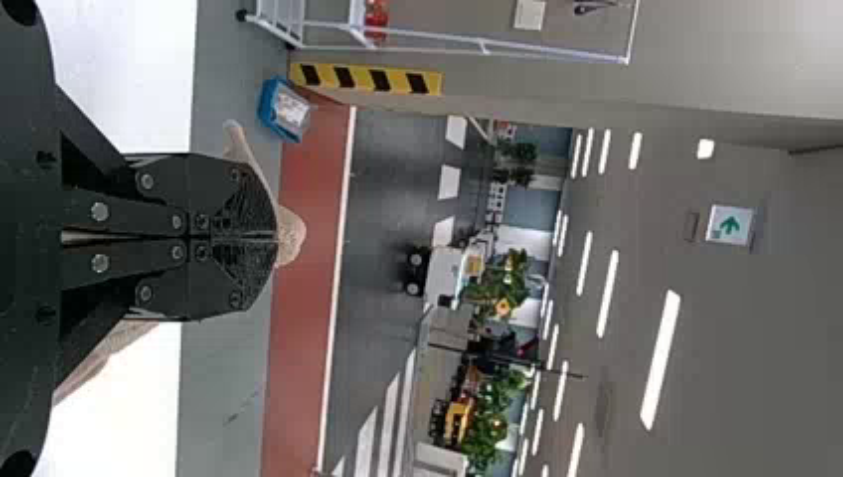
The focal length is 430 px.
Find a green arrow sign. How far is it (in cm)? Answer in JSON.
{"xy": [728, 227], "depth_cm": 262.9}
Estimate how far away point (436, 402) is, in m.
9.45
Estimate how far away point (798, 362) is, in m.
2.11
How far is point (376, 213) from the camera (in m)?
3.98
